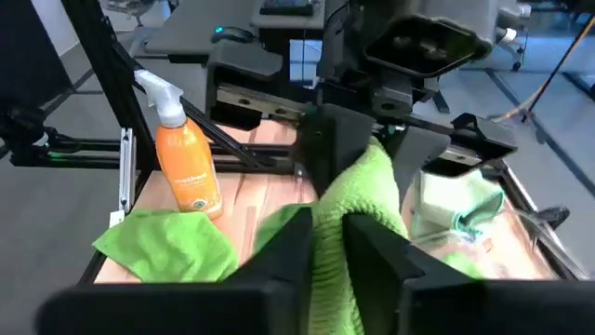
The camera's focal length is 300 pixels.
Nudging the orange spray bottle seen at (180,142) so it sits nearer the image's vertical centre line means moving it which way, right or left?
right
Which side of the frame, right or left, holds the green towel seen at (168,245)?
left
